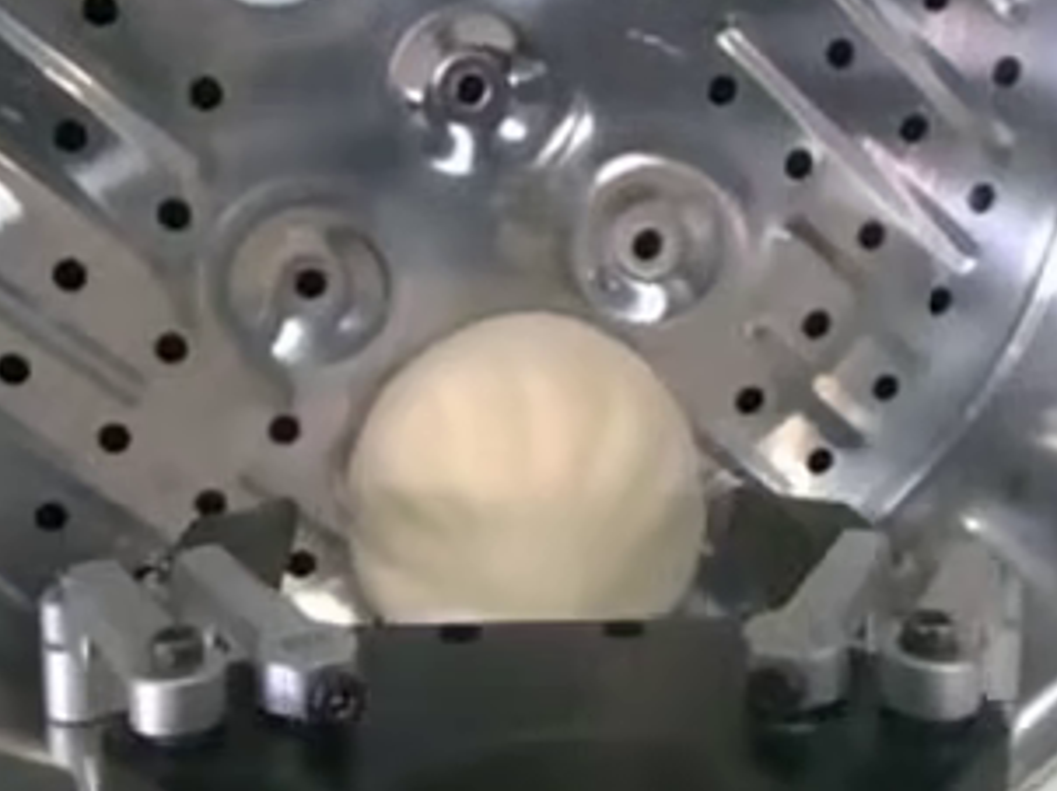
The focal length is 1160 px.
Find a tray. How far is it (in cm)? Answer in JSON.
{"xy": [68, 134], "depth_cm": 22.3}
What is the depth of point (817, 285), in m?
0.258
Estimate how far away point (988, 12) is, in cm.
24.8
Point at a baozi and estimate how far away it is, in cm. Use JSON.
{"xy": [526, 484], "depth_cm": 24.0}
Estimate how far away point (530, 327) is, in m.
0.250
